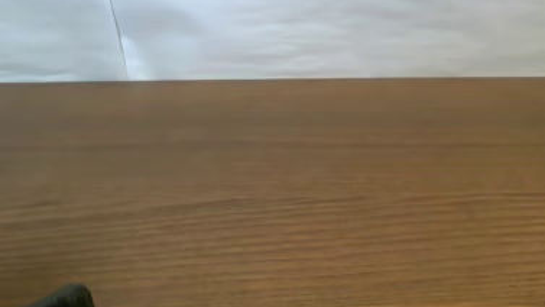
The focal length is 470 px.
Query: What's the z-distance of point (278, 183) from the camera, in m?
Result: About 0.437 m from the camera.
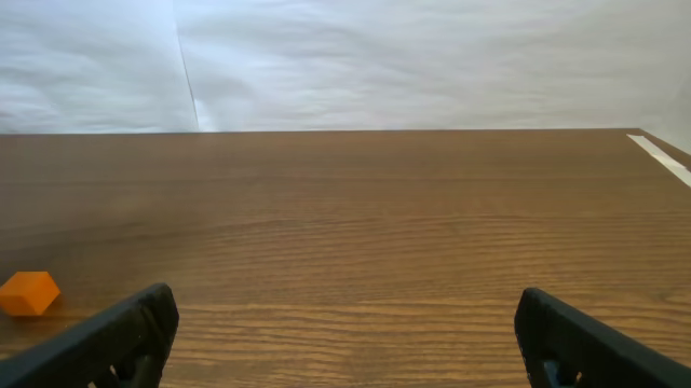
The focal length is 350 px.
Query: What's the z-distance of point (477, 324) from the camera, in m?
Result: About 0.293 m from the camera.
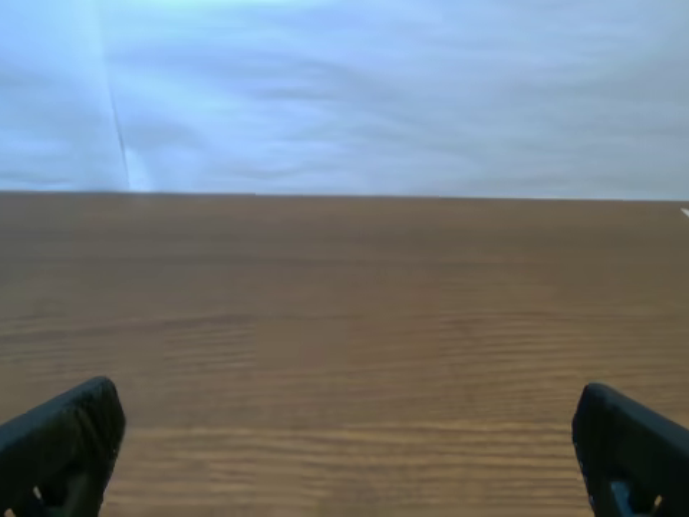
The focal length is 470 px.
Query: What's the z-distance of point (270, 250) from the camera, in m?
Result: About 0.512 m from the camera.
